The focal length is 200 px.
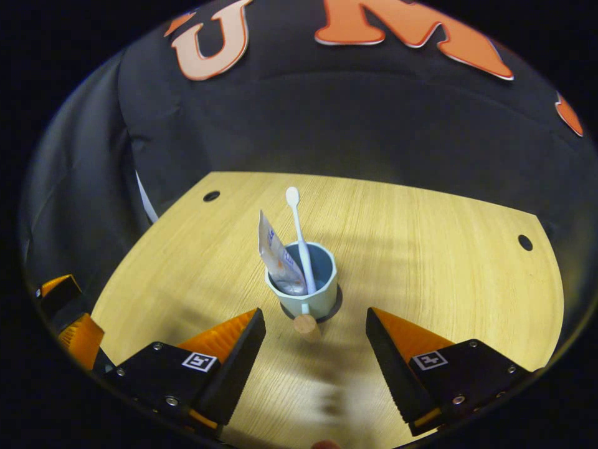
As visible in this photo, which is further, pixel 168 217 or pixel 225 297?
pixel 168 217

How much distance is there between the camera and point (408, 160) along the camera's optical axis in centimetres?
37.2

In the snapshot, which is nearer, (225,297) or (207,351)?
(207,351)

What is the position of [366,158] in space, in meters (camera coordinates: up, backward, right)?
(0.173, -0.417, 0.153)

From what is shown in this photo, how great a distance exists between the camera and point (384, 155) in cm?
38.9

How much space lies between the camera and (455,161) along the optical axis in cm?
31.3

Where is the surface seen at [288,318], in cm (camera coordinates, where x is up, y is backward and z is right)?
(-15.1, -25.6, -1.6)

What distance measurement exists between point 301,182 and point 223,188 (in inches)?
9.51

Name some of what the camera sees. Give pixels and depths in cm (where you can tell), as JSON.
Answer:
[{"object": "white toothbrush", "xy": [298, 227]}, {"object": "toothpaste tube", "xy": [278, 255]}, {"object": "wooden desktop", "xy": [441, 250], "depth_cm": 29.5}, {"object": "dark round coaster", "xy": [338, 304], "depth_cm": 26.2}]

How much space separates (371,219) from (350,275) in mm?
149

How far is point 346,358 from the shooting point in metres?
0.196

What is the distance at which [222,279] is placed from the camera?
1.069ft

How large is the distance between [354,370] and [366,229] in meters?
0.279

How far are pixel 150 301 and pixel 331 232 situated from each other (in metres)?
0.406

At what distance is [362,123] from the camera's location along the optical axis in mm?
344

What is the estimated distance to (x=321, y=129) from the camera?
1.289ft

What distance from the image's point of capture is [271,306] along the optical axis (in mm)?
274

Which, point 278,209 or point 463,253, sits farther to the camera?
point 278,209
